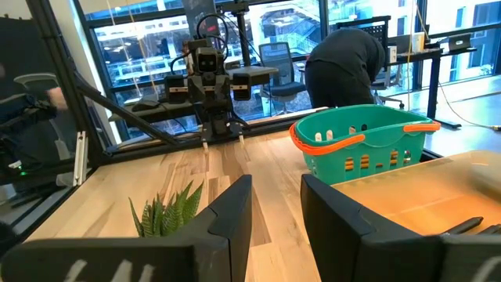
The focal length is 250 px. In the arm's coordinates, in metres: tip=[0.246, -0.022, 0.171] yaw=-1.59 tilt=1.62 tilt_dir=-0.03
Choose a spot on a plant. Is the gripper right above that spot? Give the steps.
Plant: at (164, 218)
Going straight down, the gripper lands: below the picture
Error right in the picture ≈ -0.111 m
Error up in the picture ≈ 0.113 m
Picture right, in the arm's axes = (cos(yaw), sin(yaw)) = (cos(-1.59), sin(-1.59)) = (-0.019, -1.000)
Picture up, in the arm's axes = (-sin(yaw), cos(yaw)) = (1.000, -0.019)
Move = error right * picture right + error up * picture up = -0.111 * (-0.019, -1.000) + 0.113 * (1.000, -0.019) = (0.115, 0.109) m
New position = tip + move = (0.246, -0.022) + (0.115, 0.109) = (0.361, 0.087) m
Length of the move = sqrt(0.115^2 + 0.109^2) = 0.158 m
Lined up (within 0.02 m)? 0.158 >= 0.02, so no
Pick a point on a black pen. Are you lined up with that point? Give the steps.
Black pen: at (473, 222)
Going straight down, the gripper lands: below the picture
Error right in the picture ≈ 0.242 m
Error up in the picture ≈ 0.171 m
Picture right, in the arm's axes = (cos(yaw), sin(yaw)) = (cos(-1.59), sin(-1.59)) = (-0.019, -1.000)
Picture up, in the arm's axes = (-sin(yaw), cos(yaw)) = (1.000, -0.019)
Move = error right * picture right + error up * picture up = 0.242 * (-0.019, -1.000) + 0.171 * (1.000, -0.019) = (0.166, -0.245) m
New position = tip + move = (0.246, -0.022) + (0.166, -0.245) = (0.412, -0.267) m
Length of the move = sqrt(0.166^2 + (-0.245)^2) = 0.296 m
Lined up (within 0.02 m)? 0.296 >= 0.02, so no
